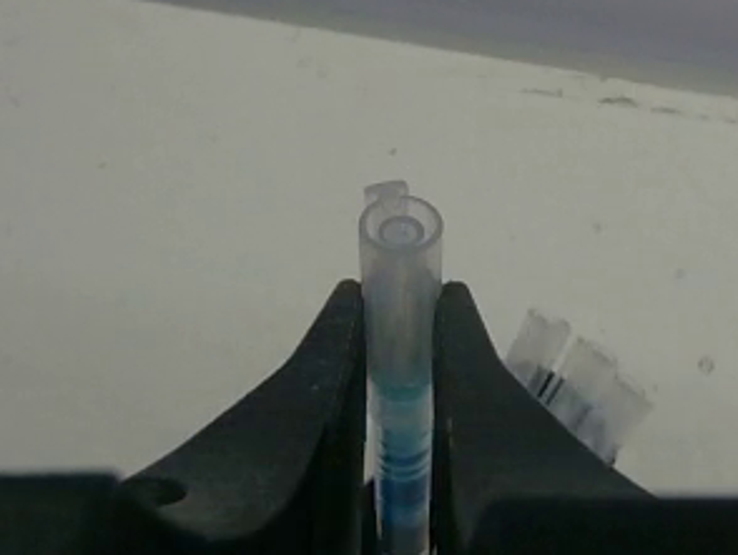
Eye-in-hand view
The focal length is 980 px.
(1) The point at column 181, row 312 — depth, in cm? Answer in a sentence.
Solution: From the viewpoint of this photo, the point at column 181, row 312 is 44.1 centimeters away.
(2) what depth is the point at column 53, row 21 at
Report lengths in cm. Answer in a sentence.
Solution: In camera coordinates, the point at column 53, row 21 has a depth of 53.1 centimeters.
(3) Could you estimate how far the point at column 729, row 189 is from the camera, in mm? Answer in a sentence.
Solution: The point at column 729, row 189 lies at roughly 470 millimeters from the camera.
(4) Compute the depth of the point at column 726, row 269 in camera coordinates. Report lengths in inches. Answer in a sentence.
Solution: The distance from the camera to the point at column 726, row 269 is 17.6 inches.
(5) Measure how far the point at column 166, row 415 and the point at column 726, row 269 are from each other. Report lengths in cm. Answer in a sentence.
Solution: The straight-line distance between the point at column 166, row 415 and the point at column 726, row 269 is 25.9 centimeters.
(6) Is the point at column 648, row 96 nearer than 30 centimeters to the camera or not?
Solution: No.
